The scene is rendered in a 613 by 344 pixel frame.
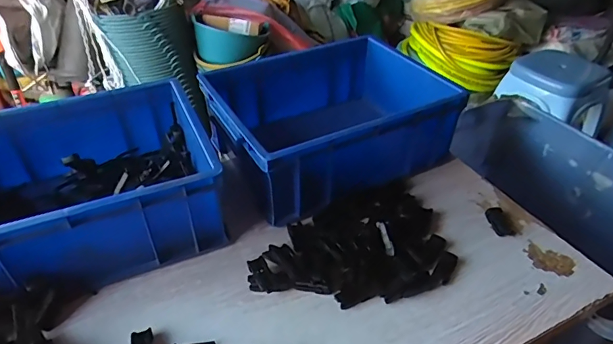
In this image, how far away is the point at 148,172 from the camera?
1.996 feet

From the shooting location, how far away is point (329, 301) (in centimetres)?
51.2

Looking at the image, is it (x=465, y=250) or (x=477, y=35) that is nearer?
(x=465, y=250)

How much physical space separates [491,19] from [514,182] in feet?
3.110

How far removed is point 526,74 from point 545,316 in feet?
4.227

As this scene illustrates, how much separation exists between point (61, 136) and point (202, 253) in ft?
0.961

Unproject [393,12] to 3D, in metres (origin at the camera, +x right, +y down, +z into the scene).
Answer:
(0.510, -0.933, 2.569)

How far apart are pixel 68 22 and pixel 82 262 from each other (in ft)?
4.346

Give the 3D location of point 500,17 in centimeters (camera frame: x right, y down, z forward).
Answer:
(74.7, -59.5, 168.7)

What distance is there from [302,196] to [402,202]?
5.84 inches

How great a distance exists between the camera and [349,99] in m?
0.847

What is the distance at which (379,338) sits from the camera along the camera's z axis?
18.86 inches

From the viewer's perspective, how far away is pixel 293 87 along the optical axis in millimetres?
784

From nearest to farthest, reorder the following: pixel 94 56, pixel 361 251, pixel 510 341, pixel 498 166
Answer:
pixel 510 341 → pixel 361 251 → pixel 498 166 → pixel 94 56

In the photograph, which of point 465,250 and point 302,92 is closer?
point 465,250

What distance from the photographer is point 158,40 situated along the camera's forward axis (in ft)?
4.854

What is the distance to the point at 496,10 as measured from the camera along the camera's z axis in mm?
1679

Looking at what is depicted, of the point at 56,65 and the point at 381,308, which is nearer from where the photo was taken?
the point at 381,308

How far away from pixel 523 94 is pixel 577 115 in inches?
8.50

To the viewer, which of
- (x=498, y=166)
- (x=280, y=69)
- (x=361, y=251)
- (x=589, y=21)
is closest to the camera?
(x=361, y=251)

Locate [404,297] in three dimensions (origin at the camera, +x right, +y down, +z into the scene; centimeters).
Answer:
(11.4, 14.6, 51.1)

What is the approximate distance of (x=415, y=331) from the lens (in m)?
0.480

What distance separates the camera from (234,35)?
155.9 centimetres
